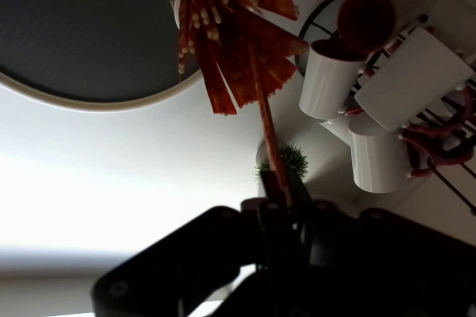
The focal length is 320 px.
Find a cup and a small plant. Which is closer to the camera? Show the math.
Cup: pixel (423, 71), depth ≈ 39.7 cm
Small plant: pixel (294, 159), depth ≈ 71.4 cm
Compare the depths: 39.7 < 71.4
Closer: cup
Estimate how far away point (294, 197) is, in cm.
14.3
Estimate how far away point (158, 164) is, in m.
0.686
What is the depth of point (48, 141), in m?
0.559
